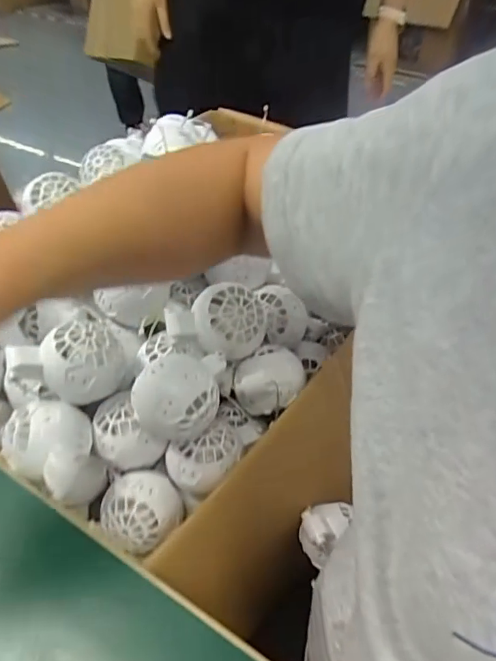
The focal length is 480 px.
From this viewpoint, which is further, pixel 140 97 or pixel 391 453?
pixel 140 97

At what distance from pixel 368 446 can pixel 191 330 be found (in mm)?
205

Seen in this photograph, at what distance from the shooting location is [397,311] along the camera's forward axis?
0.215 metres

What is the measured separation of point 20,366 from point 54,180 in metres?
0.192

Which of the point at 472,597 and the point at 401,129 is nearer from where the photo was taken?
the point at 472,597

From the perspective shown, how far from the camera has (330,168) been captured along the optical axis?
260 mm

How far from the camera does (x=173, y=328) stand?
389mm

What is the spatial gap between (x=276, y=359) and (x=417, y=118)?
0.232m

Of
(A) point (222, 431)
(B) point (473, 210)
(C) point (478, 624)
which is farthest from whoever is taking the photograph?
(A) point (222, 431)

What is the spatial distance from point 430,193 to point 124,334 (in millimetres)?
296

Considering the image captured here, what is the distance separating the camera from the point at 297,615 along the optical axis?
38.7cm

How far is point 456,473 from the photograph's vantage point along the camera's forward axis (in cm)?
17.5

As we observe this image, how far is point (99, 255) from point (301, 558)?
1.005 ft

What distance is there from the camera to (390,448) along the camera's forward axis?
0.215 m

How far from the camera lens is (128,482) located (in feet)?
1.222

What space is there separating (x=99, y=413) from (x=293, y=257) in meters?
0.205

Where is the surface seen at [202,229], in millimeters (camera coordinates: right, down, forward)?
(-28, -63, 315)

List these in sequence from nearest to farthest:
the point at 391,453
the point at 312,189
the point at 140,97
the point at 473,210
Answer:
the point at 473,210, the point at 391,453, the point at 312,189, the point at 140,97

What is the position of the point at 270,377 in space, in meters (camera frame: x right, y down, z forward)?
(0.019, 0.040, 0.397)

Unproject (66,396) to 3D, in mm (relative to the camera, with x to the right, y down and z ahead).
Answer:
(-137, 52, 369)

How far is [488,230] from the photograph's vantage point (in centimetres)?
18.3

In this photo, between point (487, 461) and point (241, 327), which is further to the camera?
point (241, 327)

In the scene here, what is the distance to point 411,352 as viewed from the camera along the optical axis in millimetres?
201
